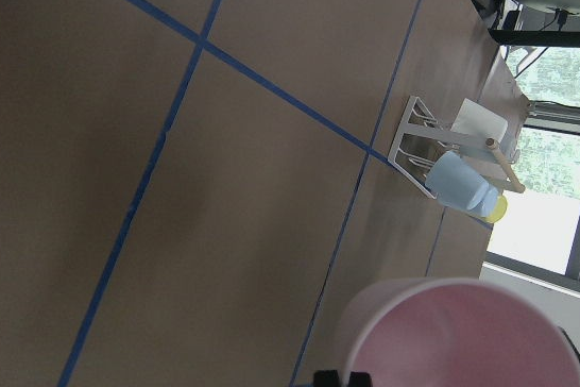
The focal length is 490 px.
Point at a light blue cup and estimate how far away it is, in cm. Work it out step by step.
Pixel: (459, 187)
Edges: (433, 164), (477, 203)
Apparent span = √((477 - 433)² + (203 - 164)²) = 59 px
Actual span ≈ 9.4 cm
Depth = focal length × actual span / apparent span = 490 × 9.4 / 59 = 78.1 cm
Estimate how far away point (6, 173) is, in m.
0.395
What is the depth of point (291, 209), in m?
0.690
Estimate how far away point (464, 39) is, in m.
1.053
